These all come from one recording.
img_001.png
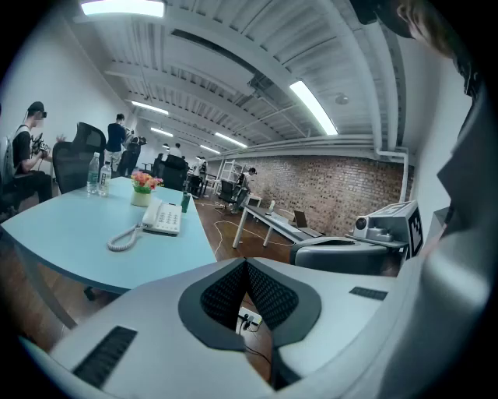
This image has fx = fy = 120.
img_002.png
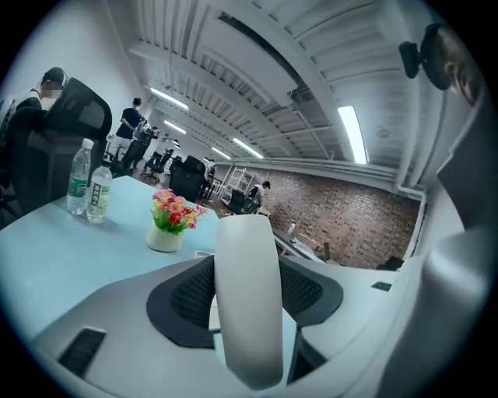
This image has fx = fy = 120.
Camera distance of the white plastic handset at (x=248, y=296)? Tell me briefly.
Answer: Its depth is about 0.07m.
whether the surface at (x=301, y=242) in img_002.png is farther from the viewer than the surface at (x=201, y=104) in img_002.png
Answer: No.
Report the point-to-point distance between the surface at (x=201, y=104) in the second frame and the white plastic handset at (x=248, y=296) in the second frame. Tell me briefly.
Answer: The distance is about 4.58m.
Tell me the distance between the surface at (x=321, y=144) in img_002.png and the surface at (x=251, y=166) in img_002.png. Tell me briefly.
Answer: 3.50m
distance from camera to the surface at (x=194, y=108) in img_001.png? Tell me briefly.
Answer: Approximately 3.11m.
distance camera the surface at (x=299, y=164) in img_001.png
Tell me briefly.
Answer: The depth is 3.11m.
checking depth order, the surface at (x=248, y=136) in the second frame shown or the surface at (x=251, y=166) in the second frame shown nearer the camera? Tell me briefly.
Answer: The surface at (x=248, y=136) in the second frame shown is the nearer one.
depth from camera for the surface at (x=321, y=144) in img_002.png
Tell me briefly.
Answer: It's about 2.13m away.
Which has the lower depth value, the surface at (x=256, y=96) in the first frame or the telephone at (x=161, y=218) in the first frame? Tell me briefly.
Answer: The telephone at (x=161, y=218) in the first frame is in front.
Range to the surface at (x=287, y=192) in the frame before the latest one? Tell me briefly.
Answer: The depth is 3.26m.
